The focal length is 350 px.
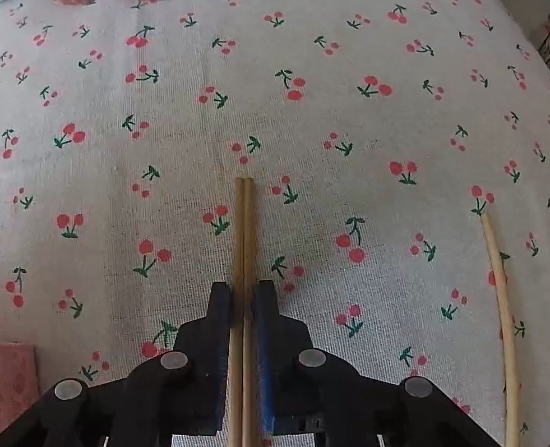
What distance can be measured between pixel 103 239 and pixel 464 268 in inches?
6.17

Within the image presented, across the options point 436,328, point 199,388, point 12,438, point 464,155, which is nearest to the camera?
point 12,438

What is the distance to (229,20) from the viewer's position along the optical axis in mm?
163

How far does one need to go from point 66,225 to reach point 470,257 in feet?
0.593

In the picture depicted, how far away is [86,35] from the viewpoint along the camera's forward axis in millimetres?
158

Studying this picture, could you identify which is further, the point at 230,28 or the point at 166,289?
the point at 230,28

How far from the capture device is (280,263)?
134 mm

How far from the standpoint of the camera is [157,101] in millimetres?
149

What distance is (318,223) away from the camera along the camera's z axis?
0.454ft

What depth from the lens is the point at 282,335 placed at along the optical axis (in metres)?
0.087

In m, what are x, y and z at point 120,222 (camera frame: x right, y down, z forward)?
(-0.064, 0.000, 0.134)

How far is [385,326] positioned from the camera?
12.9cm

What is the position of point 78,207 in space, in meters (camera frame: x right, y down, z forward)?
(-0.086, -0.006, 0.134)

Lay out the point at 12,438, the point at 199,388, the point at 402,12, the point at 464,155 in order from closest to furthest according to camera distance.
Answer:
the point at 12,438
the point at 199,388
the point at 464,155
the point at 402,12

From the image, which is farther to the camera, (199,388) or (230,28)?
(230,28)

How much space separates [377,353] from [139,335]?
0.308ft

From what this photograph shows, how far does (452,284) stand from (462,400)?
53 millimetres

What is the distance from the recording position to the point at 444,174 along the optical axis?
14.7 centimetres

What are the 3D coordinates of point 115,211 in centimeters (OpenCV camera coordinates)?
(-6.7, -0.5, 13.5)

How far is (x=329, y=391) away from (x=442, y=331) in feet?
0.285

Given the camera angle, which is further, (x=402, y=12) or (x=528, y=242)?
(x=402, y=12)

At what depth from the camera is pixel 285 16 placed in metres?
0.166

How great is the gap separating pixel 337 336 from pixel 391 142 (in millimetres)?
88
